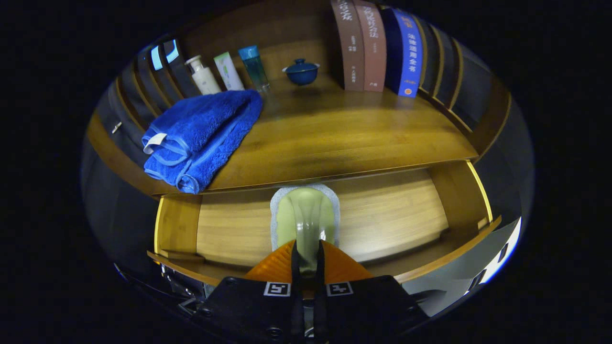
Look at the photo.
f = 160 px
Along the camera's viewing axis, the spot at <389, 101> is 207 mm out.
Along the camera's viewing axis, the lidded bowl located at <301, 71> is 223 mm out.
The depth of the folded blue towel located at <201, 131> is 135 mm.
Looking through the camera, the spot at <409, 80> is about 175 mm away.
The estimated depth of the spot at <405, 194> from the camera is 227 mm.
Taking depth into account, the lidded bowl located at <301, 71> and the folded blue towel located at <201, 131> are 214 mm apart.
